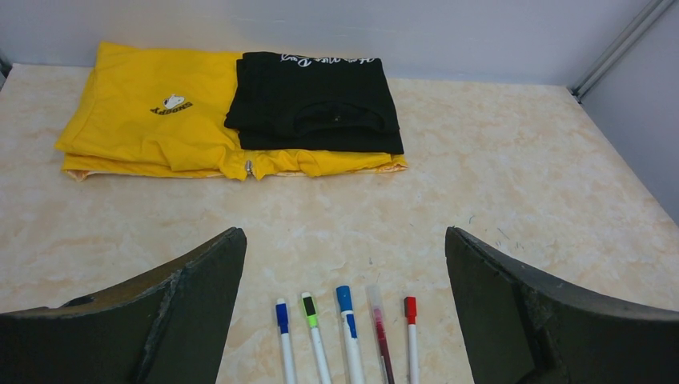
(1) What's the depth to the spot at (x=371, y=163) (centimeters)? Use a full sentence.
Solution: The spot at (x=371, y=163) has a depth from the camera of 53.8 centimeters.
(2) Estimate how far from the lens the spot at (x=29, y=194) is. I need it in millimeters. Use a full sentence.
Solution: In this image, the depth of the spot at (x=29, y=194) is roughly 429 millimeters.
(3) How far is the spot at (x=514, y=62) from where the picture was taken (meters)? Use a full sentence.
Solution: The distance from the camera to the spot at (x=514, y=62) is 0.769 meters.
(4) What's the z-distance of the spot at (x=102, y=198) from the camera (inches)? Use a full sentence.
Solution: The spot at (x=102, y=198) appears at a camera distance of 17.5 inches.
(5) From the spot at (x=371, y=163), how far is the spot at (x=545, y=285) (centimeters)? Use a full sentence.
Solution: The direct distance between the spot at (x=371, y=163) and the spot at (x=545, y=285) works out to 45.5 centimeters.
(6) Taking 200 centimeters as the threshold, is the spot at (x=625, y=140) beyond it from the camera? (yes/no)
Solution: no
